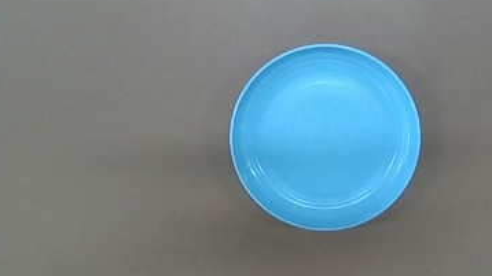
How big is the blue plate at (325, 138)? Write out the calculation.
True size ≈ 19.6 cm
Edges: (230, 137), (421, 137)
Size in pixels = 421 − 230 = 191 px
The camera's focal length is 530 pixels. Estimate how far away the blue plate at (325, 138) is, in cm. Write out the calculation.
Distance = focal length × true size / size in pixels = 530 × 19.6 / 191 = 54.4 cm
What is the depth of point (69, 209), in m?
0.594
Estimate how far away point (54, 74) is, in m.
0.565
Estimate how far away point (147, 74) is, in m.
0.563
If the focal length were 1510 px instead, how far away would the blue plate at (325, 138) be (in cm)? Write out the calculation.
Distance = focal length × true size / size in pixels = 1510 × 19.6 / 191 = 155.0 cm
